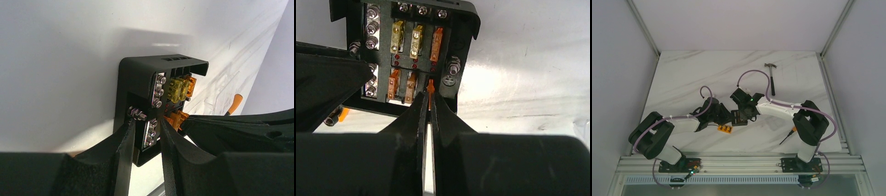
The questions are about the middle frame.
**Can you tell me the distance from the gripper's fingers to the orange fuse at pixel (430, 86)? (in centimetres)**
approximately 0.9 centimetres

